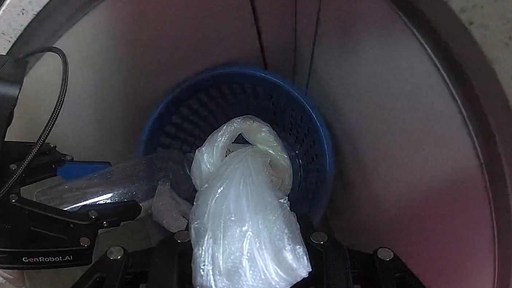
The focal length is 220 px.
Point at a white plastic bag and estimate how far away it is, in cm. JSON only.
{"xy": [249, 253], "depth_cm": 7.0}
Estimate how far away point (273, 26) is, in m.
0.252
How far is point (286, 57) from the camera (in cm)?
32.9
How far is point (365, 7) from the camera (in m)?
0.117
